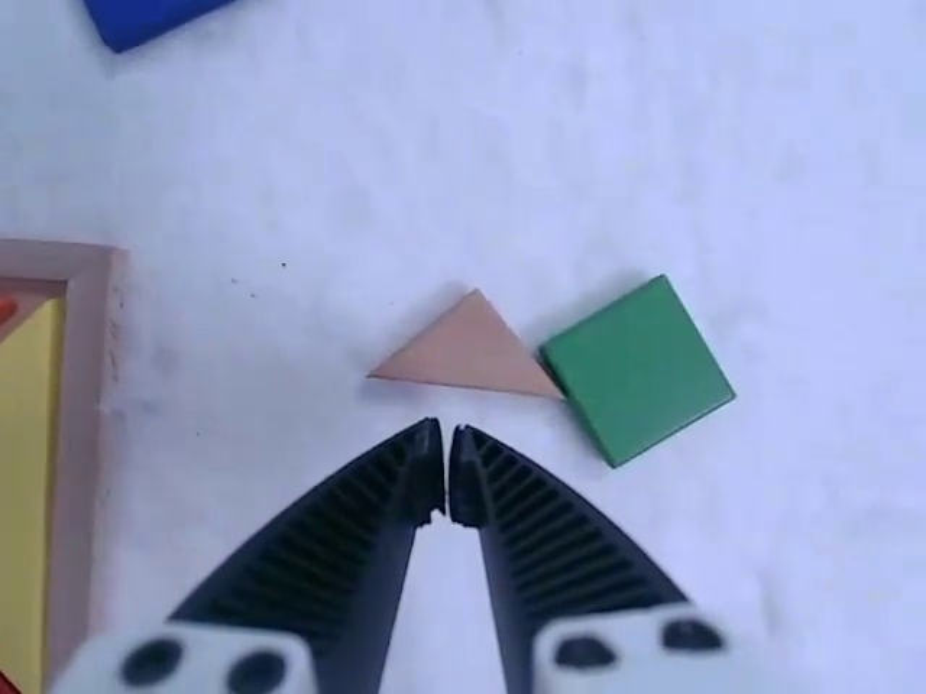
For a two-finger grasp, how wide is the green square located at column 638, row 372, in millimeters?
35 millimeters.
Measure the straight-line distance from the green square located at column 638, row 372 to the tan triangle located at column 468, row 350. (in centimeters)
4.2 centimeters.
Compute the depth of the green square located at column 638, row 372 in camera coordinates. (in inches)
6.3 inches.
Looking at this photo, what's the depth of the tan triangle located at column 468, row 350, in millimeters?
160 millimeters.
